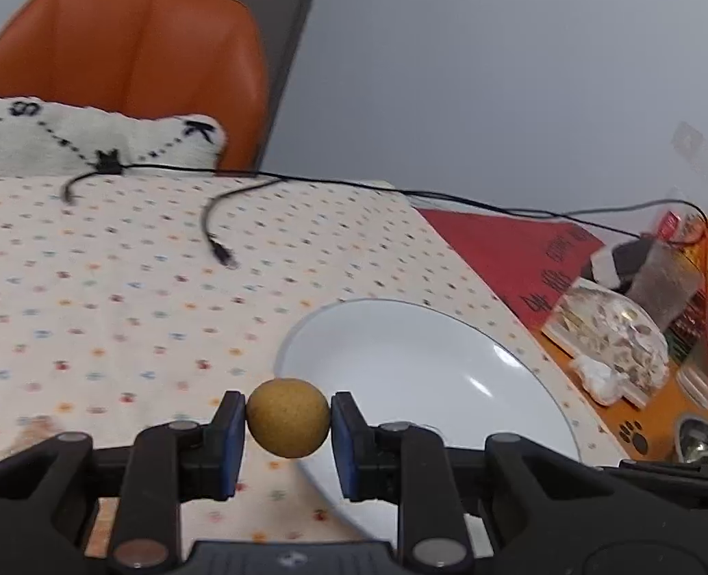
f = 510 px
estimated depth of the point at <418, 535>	0.067 m.
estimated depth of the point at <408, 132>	1.275 m.
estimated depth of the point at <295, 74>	1.681 m.
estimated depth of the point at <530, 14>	0.943 m.
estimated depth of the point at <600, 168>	0.876 m.
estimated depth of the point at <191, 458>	0.099 m.
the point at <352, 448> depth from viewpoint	0.111 m.
